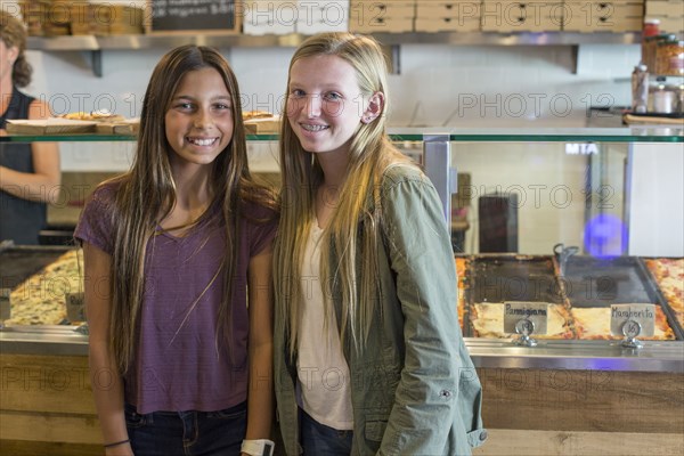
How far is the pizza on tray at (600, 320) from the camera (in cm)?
211.7
